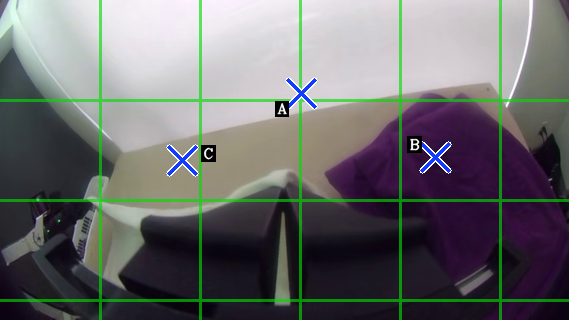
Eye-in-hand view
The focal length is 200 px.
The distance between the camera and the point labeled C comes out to 17.5 inches.
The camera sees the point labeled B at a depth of 6.1 inches.
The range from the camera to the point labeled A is 19.0 inches.
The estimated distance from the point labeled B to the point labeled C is 19.2 inches.
